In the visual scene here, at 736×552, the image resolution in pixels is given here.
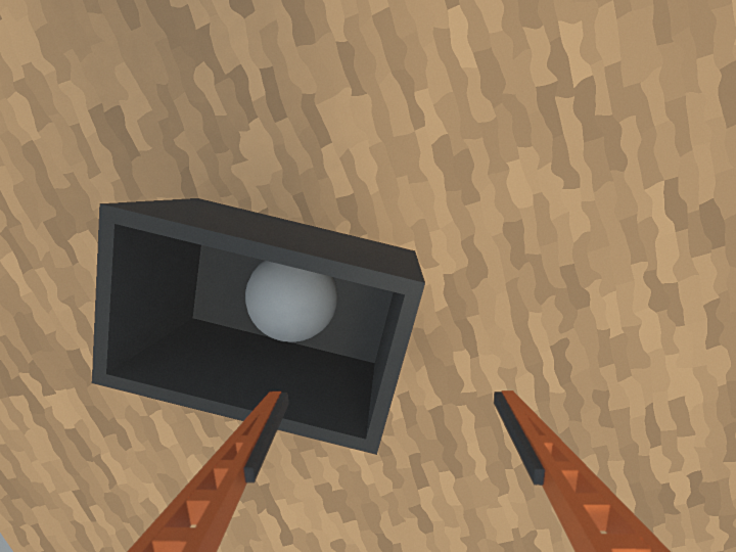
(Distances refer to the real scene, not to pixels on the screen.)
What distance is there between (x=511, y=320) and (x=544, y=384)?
56mm

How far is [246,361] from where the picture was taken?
230 millimetres

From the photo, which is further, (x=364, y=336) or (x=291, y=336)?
(x=364, y=336)

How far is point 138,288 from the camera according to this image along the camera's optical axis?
0.649ft

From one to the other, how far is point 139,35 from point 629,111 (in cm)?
30.6

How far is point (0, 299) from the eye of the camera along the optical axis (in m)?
0.281

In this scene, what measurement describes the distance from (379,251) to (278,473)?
21.4 centimetres

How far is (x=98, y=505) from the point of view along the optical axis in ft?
1.059

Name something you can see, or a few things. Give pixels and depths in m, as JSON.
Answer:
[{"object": "ball", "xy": [290, 302], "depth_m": 0.201}, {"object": "bin", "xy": [208, 331], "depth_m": 0.255}]

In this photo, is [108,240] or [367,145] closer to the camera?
[108,240]

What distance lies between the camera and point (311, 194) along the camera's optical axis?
24.5cm

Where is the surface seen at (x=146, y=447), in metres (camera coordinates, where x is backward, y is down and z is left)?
(-0.304, 0.143, 0.185)

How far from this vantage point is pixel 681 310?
0.804 ft

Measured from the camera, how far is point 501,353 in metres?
0.262

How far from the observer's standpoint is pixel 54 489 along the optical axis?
32.2 centimetres

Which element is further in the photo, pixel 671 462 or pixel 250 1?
pixel 671 462

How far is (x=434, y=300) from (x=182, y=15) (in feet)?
0.794

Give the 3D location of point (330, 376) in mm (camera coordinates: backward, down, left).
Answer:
(-236, 65, 24)
